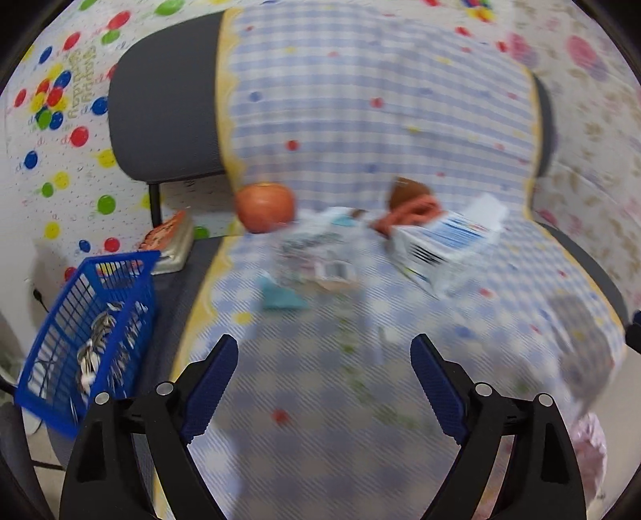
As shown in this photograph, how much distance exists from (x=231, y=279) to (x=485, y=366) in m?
0.242

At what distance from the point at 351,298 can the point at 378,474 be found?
5.59 inches

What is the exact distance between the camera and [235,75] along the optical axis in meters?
0.225

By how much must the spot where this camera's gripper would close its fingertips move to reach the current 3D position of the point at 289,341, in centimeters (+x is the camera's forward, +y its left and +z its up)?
(5.2, 2.5, -1.8)

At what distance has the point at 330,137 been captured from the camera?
0.288 meters

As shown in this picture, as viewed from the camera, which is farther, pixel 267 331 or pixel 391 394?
pixel 267 331

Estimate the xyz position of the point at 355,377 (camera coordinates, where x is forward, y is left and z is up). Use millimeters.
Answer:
(156, -22, -71)

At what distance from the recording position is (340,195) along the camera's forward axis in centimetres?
34.3

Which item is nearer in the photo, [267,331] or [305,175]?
[267,331]

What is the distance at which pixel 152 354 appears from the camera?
0.167m

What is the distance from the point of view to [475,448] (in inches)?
1.66

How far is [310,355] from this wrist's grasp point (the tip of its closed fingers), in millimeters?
50

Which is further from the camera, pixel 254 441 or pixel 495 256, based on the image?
pixel 495 256

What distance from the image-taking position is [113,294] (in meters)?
0.189

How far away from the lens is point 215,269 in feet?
0.842

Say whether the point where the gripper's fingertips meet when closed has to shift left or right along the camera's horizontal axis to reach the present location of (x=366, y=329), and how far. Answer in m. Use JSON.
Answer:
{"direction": "right", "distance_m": 0.034}

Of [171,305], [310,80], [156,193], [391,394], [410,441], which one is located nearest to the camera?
[410,441]

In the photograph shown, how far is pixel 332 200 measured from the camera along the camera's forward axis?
0.348 meters

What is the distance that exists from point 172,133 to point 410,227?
321mm

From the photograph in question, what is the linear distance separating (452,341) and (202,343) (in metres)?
0.194

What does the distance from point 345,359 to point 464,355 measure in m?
0.085

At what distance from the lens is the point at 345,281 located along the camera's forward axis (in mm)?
227

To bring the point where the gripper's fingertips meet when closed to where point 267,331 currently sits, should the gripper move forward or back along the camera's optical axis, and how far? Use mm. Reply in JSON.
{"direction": "forward", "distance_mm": 60}

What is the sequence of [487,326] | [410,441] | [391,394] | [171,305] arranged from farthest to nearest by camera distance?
[171,305], [487,326], [391,394], [410,441]

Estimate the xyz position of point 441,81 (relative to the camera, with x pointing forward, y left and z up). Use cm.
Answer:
(25.6, -17.9, 28.9)

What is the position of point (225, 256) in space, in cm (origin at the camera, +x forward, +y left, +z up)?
(27.8, 11.5, 1.9)

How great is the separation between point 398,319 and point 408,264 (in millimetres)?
51
